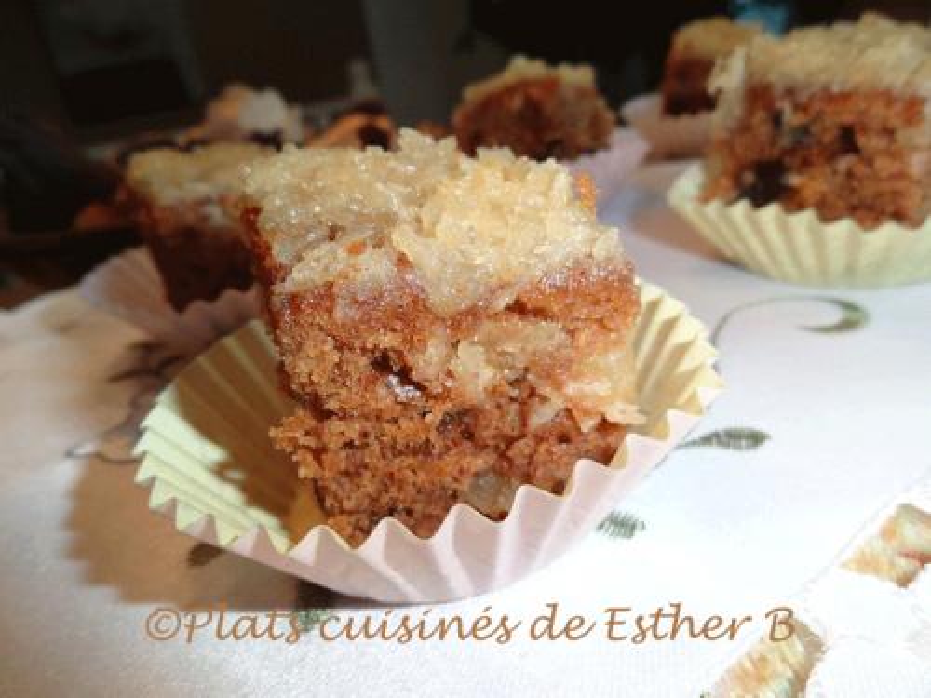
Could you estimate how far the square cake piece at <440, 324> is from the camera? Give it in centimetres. The camera is 14.2 centimetres from the square cake piece at <440, 324>.
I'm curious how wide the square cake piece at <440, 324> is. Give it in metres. Close to 0.043 metres.
